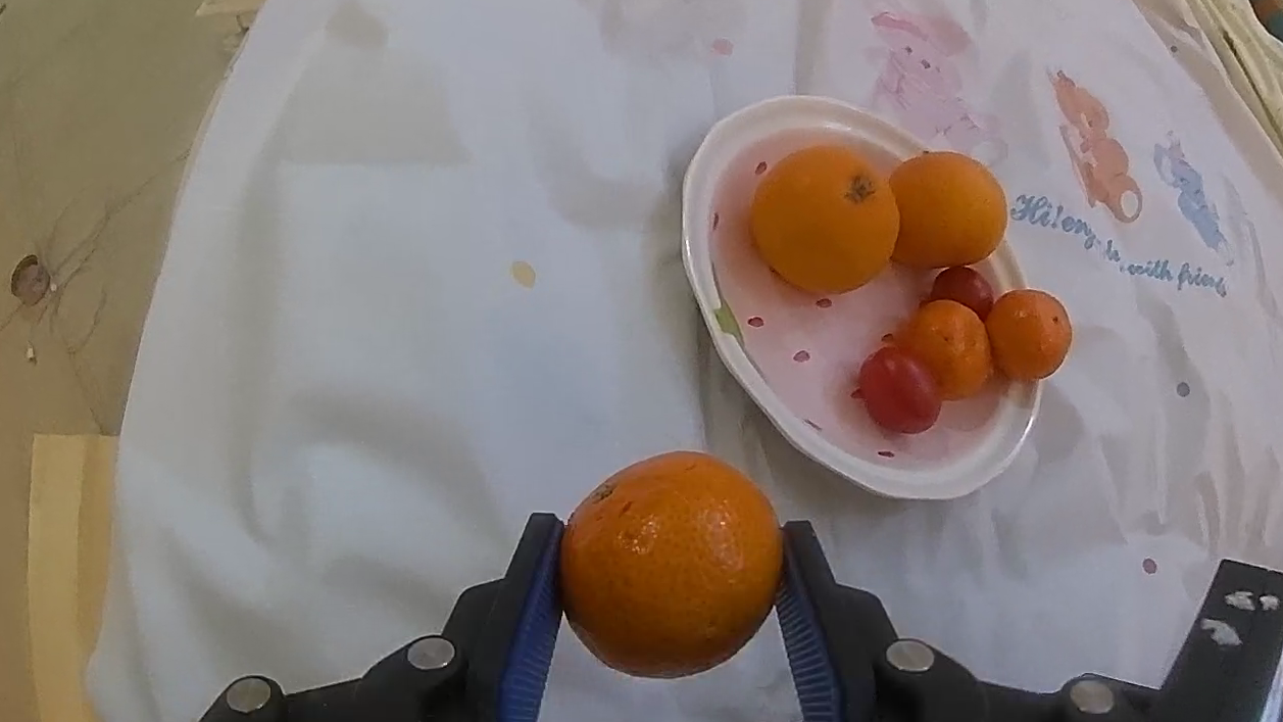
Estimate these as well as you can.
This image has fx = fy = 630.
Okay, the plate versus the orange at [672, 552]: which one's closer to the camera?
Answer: It's the orange.
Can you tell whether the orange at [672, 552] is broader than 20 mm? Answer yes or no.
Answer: yes
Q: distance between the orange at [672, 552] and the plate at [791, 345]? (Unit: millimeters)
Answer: approx 174 mm
